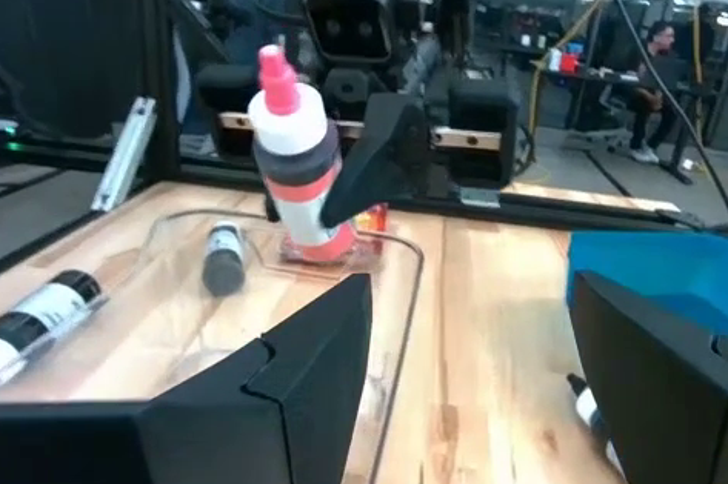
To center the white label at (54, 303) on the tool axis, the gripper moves 11 inches to the left and 5 inches down.
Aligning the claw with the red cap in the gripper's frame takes 3 inches to the left and 2 inches up.
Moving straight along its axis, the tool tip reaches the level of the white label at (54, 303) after 8 inches.
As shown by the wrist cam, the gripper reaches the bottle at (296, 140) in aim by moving up.
